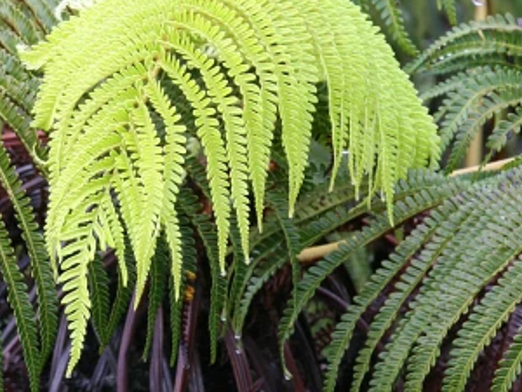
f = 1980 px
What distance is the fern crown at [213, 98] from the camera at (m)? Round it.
2.3 m
